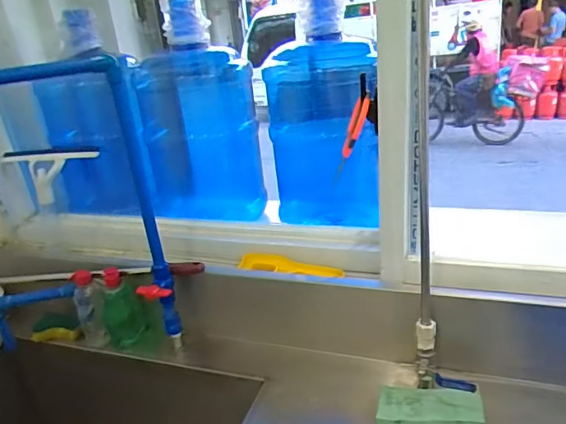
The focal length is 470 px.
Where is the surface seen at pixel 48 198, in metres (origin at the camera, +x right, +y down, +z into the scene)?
(-0.508, -0.028, 1.045)

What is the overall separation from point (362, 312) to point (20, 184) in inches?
32.69

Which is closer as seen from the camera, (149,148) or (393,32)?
(393,32)

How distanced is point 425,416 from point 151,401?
91.1 centimetres

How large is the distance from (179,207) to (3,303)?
1.331 ft

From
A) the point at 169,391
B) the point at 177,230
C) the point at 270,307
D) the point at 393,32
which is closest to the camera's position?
the point at 393,32

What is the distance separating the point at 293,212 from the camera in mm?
1065

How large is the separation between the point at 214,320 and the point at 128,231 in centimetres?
38.0

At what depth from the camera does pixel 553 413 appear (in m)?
0.668

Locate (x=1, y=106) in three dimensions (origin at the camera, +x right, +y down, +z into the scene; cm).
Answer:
(-61.3, -23.0, 106.1)

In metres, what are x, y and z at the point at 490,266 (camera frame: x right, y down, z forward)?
(0.326, 0.087, 0.730)

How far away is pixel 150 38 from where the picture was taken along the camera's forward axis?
1311 mm

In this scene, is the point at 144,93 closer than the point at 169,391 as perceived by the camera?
Yes

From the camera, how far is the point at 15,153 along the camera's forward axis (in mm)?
1087

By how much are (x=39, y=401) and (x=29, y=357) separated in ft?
0.428

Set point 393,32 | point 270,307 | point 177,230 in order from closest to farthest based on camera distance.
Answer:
point 393,32, point 270,307, point 177,230

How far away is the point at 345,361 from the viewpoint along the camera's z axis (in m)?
0.827

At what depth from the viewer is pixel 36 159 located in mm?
1005

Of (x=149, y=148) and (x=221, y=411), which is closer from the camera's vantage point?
(x=149, y=148)

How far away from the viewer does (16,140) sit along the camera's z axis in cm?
109.7

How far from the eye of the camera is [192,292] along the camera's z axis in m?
0.877

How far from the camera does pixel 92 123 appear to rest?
115.8cm

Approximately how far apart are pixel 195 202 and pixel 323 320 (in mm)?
485
